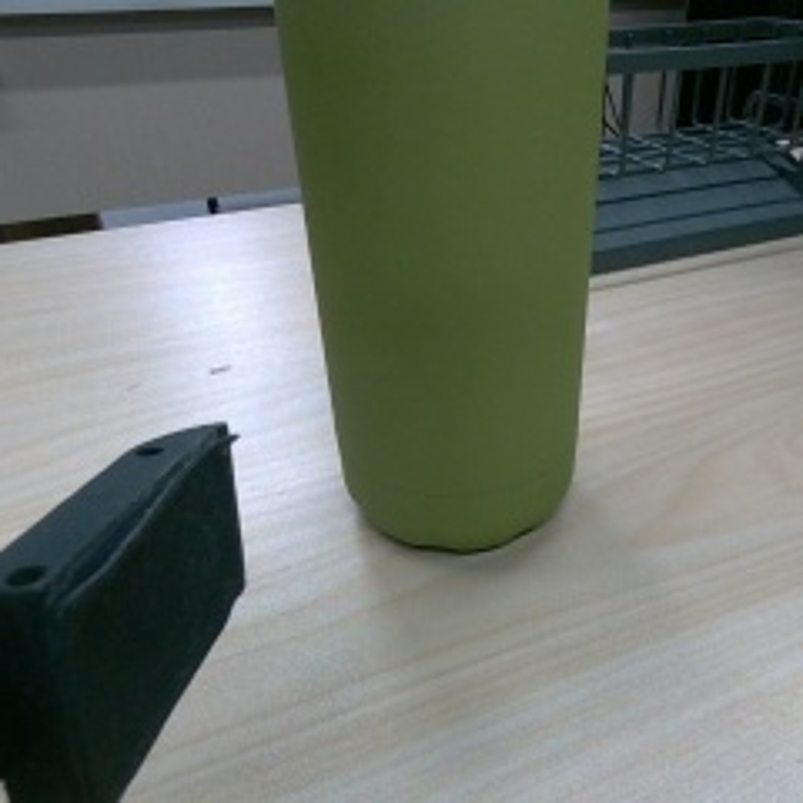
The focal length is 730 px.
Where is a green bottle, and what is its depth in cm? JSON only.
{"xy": [446, 88], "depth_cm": 13.7}
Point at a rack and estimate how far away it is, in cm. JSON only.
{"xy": [731, 158], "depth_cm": 43.5}
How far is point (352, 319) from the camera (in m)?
0.17
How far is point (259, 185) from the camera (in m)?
1.53
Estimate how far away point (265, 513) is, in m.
0.22
